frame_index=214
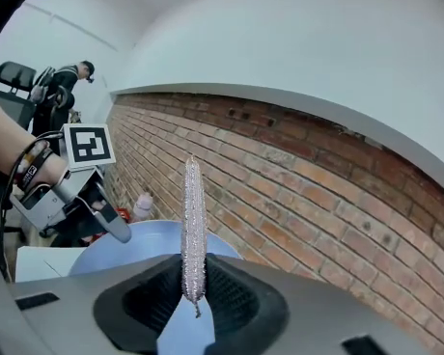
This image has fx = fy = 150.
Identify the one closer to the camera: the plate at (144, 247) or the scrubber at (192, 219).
scrubber

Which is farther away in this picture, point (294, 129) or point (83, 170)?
point (294, 129)

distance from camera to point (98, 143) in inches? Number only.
5.8

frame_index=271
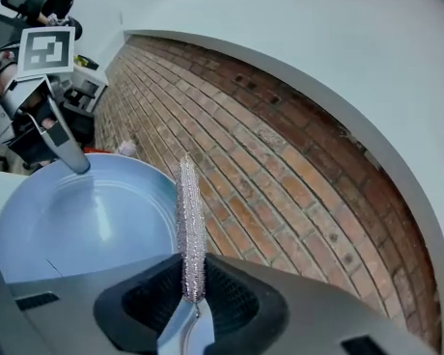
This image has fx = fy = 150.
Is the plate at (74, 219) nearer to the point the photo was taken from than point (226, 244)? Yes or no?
yes

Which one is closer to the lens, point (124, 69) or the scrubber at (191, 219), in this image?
scrubber at (191, 219)

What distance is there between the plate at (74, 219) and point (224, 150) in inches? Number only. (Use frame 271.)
18.8

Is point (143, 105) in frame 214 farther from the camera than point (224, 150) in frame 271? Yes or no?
yes

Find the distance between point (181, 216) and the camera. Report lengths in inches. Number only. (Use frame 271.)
4.3

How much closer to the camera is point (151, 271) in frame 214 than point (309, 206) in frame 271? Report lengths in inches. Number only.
13.4

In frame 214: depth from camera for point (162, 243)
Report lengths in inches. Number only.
9.0

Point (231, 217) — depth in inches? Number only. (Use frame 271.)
19.1

